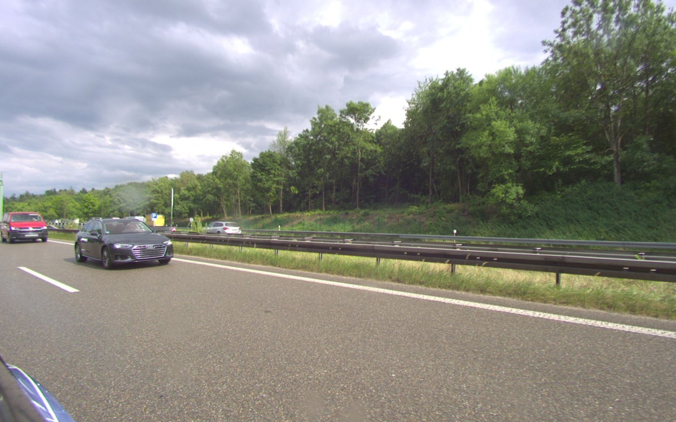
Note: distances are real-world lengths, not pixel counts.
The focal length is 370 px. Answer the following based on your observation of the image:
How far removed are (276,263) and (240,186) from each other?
69521 mm

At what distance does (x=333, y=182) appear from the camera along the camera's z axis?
237 feet

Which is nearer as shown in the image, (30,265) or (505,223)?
(30,265)

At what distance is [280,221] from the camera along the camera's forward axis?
58094 mm

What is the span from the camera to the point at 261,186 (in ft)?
199

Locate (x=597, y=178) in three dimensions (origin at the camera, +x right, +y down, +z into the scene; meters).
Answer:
(25.03, -3.03, 35.87)

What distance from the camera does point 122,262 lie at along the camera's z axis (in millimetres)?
11962

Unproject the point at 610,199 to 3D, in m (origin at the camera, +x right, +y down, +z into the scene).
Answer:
(20.60, -0.88, 28.18)

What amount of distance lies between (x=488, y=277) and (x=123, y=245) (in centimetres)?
1043

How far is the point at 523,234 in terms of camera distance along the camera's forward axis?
29.1m

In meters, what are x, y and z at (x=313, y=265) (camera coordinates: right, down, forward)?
(-0.64, 1.42, 9.83)

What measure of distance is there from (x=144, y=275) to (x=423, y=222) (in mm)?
31713

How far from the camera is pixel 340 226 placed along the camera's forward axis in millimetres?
44027

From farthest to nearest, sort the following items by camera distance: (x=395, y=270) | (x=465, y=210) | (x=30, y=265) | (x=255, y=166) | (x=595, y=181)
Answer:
(x=255, y=166) > (x=465, y=210) > (x=595, y=181) > (x=30, y=265) > (x=395, y=270)

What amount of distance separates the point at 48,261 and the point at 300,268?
33.3 ft

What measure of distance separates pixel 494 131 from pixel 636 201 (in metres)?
11.1

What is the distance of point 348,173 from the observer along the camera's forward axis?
6825 cm

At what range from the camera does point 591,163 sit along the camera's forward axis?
103 feet

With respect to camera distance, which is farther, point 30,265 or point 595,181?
point 595,181

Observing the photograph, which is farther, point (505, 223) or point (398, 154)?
point (398, 154)

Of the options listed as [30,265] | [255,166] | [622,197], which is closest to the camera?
[30,265]

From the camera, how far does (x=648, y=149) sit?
28.2m

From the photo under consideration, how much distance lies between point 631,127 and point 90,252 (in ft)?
130
